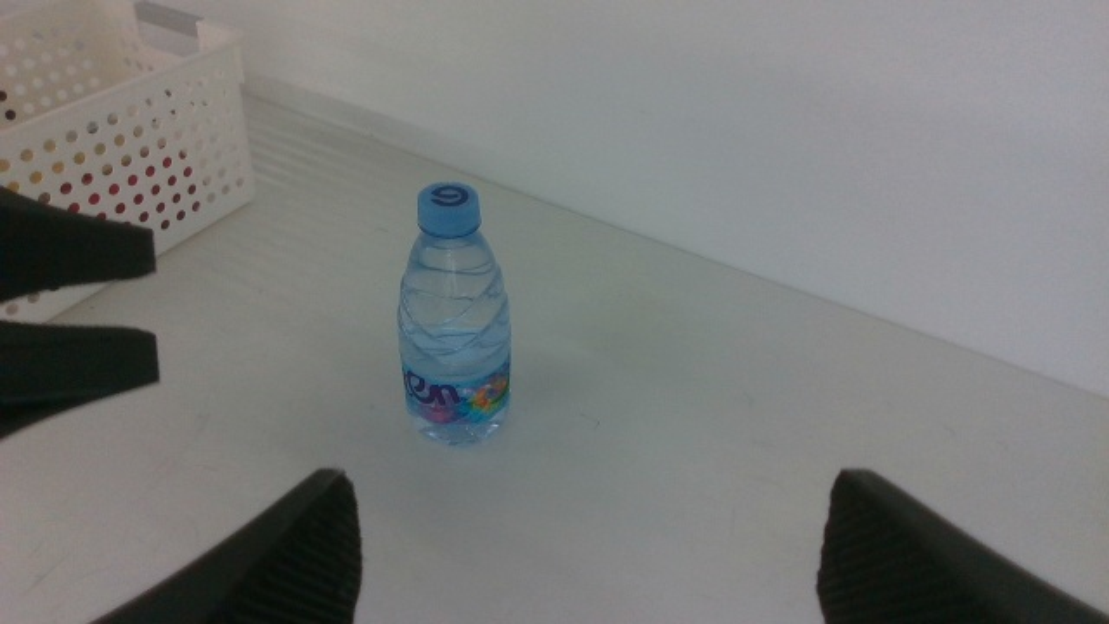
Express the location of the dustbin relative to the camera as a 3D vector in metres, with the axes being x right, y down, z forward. -0.296, -0.142, 0.542
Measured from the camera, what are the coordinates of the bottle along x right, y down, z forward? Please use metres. -0.052, 0.005, 0.420
